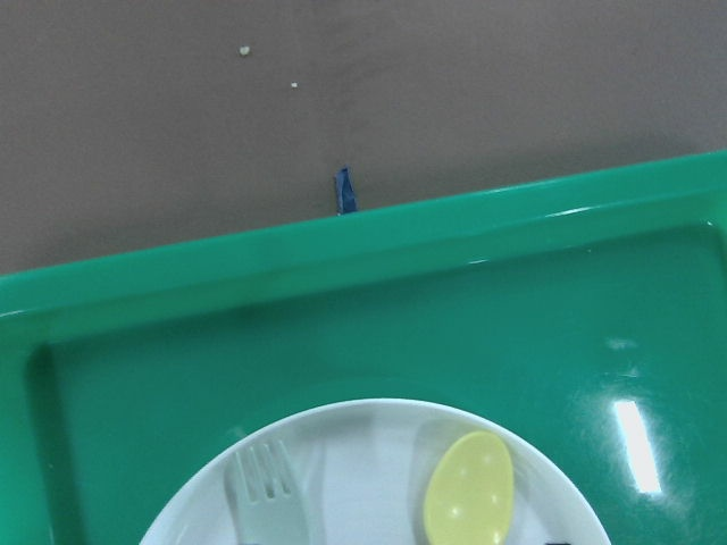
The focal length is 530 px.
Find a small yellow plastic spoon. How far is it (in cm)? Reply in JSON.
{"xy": [468, 502], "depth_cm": 20.2}
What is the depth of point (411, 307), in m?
0.214
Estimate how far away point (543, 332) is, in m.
0.220
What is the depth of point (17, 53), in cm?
20.4
